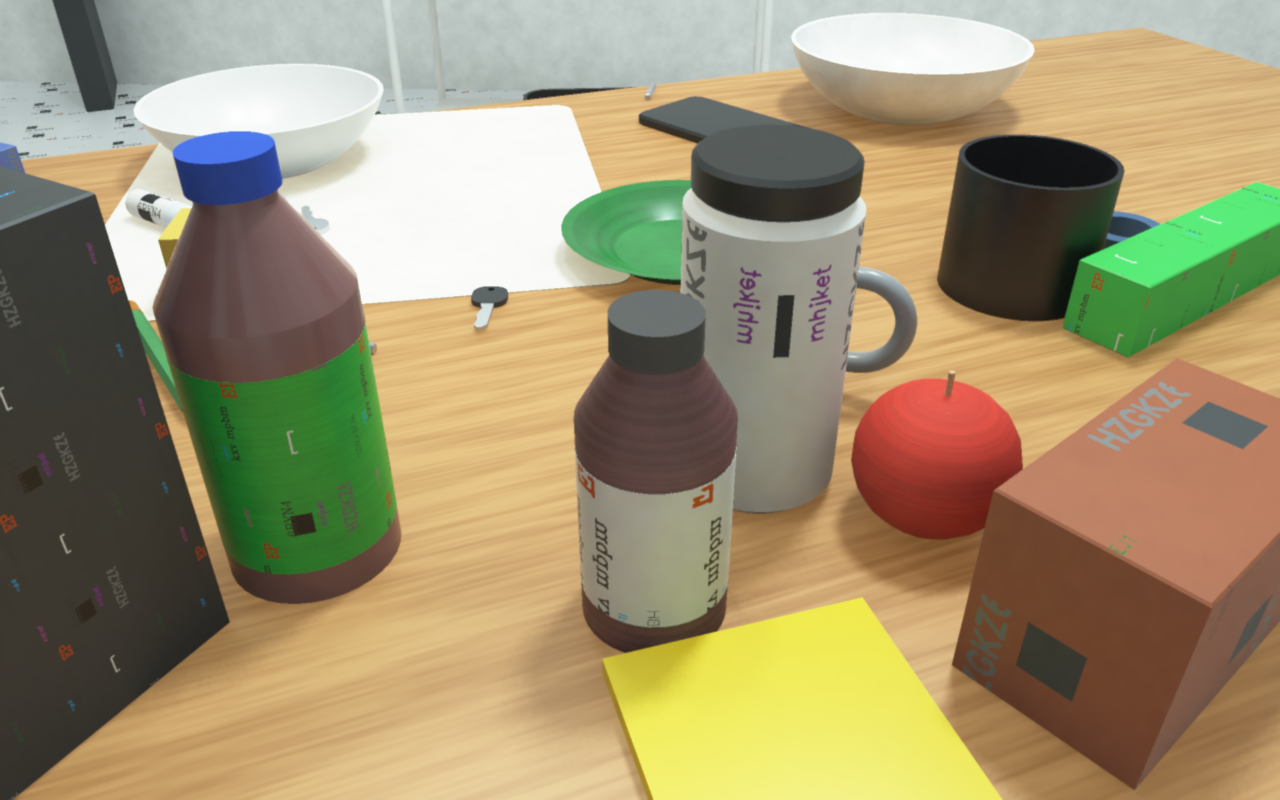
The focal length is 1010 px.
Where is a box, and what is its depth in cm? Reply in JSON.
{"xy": [1132, 568], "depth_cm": 28.0}
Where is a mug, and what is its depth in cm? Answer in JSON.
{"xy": [1024, 226], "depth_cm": 52.7}
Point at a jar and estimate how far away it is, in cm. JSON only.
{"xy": [776, 296], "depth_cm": 35.7}
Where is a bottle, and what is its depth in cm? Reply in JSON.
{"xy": [654, 478], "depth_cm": 31.1}
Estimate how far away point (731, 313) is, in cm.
36.5
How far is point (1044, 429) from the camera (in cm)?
46.9
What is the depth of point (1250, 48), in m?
3.029
